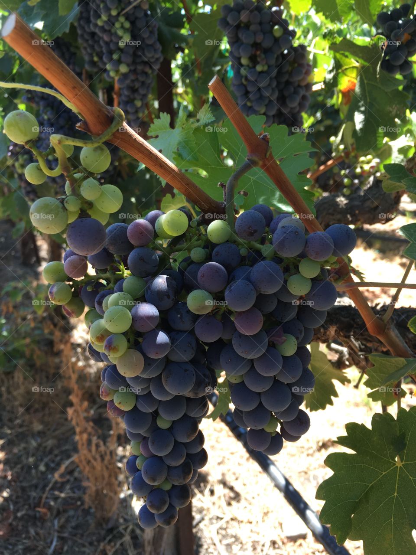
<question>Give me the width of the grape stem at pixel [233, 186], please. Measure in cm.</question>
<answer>0.3 centimeters.</answer>
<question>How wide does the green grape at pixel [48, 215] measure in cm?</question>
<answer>1.3 centimeters.</answer>
